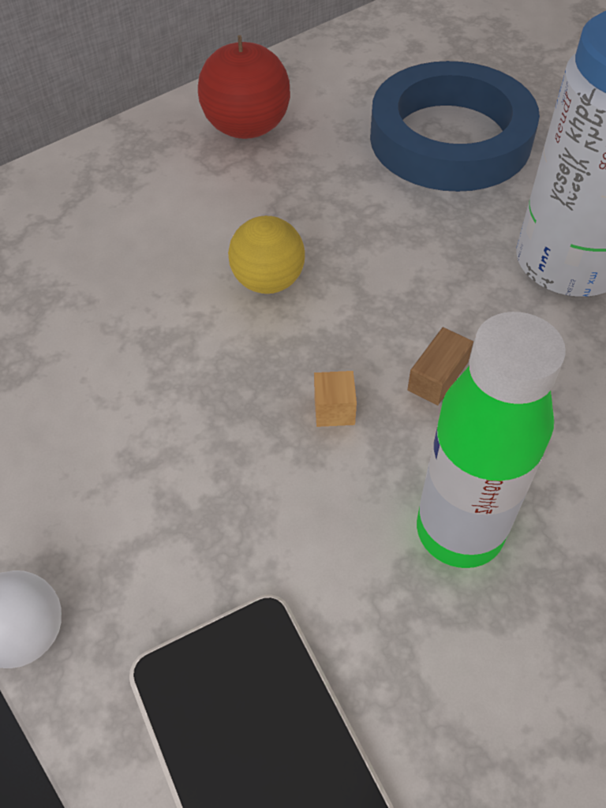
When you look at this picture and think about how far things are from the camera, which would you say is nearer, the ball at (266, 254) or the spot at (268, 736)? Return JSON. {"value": "spot at (268, 736)"}
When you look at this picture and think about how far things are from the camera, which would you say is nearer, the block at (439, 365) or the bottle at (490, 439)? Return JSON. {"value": "bottle"}
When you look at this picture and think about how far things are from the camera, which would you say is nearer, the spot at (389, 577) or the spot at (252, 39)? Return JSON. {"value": "spot at (389, 577)"}
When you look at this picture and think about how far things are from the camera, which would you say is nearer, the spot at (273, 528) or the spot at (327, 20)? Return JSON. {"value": "spot at (273, 528)"}
